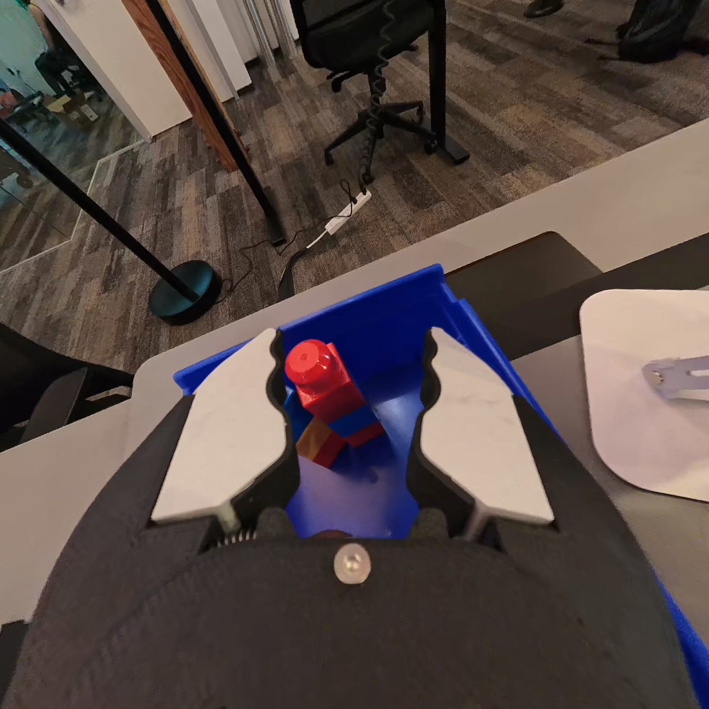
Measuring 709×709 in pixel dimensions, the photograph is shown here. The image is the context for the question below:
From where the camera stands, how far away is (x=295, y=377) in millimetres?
159

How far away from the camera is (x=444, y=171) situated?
1560 millimetres

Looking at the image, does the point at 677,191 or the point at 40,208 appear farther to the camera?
the point at 40,208

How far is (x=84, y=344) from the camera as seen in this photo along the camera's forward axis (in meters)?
1.63

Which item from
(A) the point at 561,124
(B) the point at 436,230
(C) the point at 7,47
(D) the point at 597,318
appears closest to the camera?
(D) the point at 597,318

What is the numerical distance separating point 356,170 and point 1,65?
16.121 ft

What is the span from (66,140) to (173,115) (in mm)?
1878

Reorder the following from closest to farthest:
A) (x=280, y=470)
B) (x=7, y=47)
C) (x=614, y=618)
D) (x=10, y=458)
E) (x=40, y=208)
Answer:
(x=614, y=618) < (x=280, y=470) < (x=10, y=458) < (x=40, y=208) < (x=7, y=47)

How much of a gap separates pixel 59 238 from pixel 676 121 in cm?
390.7

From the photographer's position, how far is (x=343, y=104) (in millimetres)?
2235

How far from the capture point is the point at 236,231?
1.78 meters

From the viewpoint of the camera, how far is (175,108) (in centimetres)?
282.6

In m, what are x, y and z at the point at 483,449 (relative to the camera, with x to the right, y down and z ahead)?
(0.031, 0.023, 0.073)

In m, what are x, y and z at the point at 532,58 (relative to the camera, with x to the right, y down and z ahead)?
(1.102, -1.841, 1.872)

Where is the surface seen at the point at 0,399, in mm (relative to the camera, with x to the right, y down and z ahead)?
(-802, 102, 675)

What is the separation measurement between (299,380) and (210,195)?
243.4 cm

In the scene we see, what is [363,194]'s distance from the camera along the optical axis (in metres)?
1.40

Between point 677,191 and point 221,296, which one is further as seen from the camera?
point 221,296

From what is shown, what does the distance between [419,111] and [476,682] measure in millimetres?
2370

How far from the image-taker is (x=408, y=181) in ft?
5.23

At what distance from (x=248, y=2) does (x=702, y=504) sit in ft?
13.84

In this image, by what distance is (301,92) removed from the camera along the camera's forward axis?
2552 millimetres
